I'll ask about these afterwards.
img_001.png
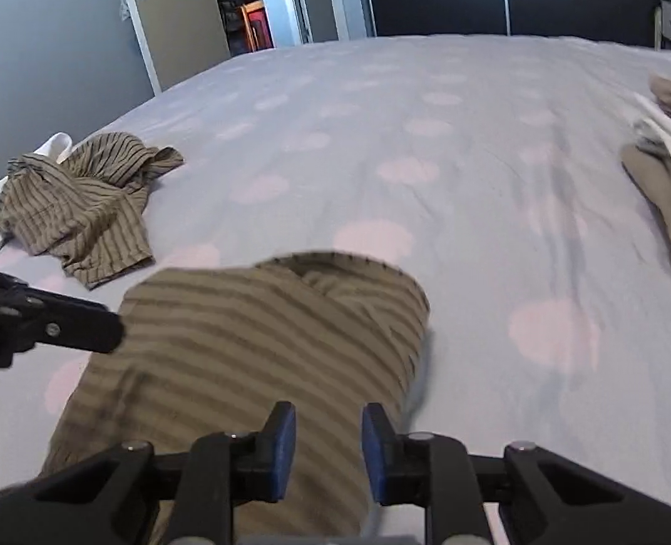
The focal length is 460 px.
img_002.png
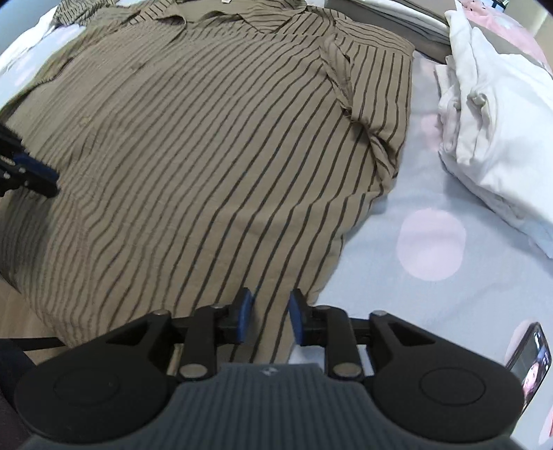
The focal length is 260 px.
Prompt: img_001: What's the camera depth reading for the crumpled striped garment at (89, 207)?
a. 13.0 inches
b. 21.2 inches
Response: b

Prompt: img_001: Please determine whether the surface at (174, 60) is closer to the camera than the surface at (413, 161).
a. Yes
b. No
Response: b

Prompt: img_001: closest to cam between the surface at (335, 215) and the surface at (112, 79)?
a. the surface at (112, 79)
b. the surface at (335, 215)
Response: b

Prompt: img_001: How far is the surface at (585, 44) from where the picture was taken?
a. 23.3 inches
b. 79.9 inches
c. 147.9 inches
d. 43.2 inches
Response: d

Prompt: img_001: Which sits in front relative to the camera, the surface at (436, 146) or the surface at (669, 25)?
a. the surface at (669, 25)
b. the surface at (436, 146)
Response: b

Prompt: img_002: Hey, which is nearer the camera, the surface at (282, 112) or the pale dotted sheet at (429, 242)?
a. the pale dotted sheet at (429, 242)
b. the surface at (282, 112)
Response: a

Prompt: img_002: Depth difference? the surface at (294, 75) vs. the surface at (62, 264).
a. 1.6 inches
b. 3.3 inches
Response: b

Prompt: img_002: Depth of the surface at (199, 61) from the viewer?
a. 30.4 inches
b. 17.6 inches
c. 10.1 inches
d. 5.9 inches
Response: c

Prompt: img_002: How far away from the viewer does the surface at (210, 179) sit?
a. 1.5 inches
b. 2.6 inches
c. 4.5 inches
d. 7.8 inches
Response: d

